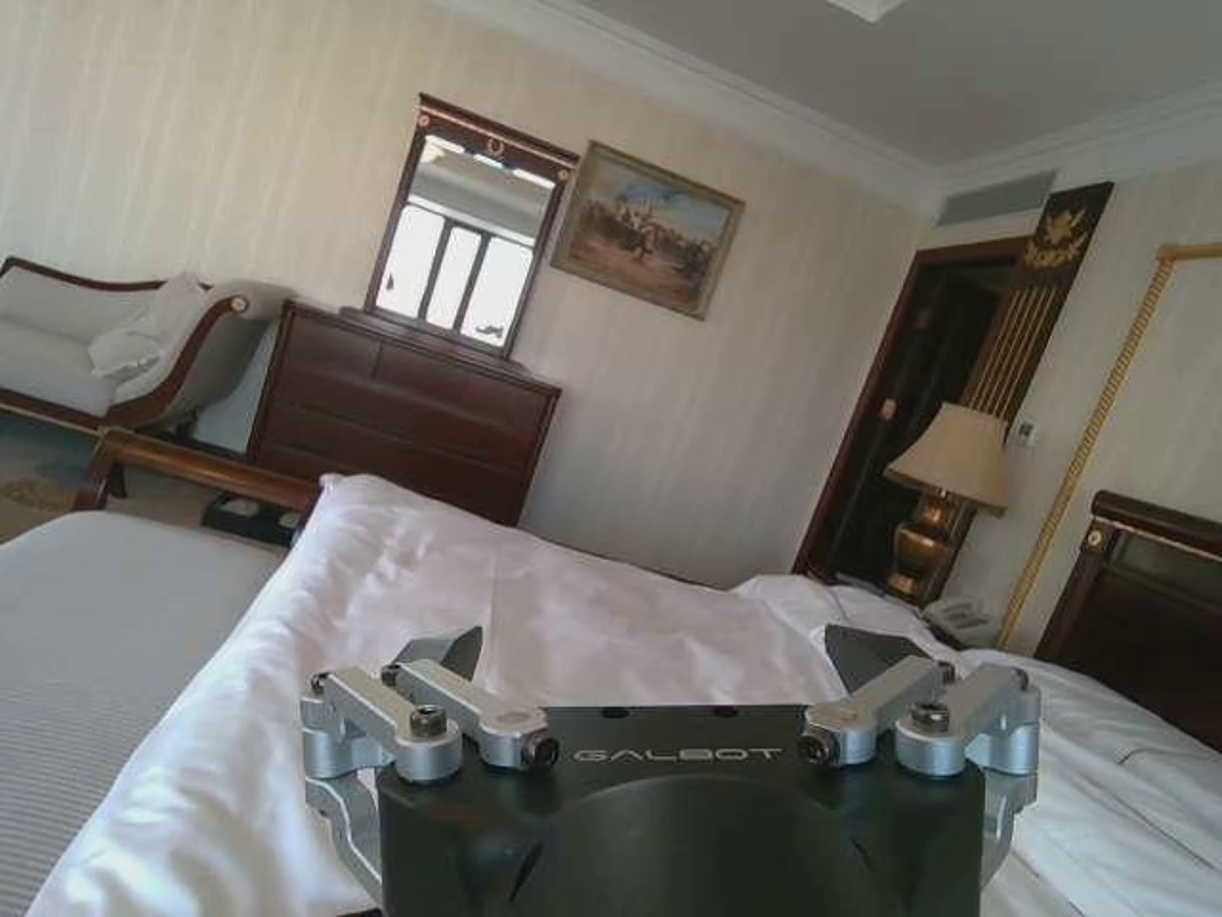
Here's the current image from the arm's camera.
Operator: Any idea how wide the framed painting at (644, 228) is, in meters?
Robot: 0.806
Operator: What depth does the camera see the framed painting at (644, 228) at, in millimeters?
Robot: 3613
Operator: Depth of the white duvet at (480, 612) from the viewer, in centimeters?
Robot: 119.5
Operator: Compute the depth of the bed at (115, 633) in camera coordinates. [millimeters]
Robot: 1129
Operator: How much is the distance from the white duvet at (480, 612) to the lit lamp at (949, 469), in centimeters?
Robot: 196.5
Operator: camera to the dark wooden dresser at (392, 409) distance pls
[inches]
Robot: 123.1
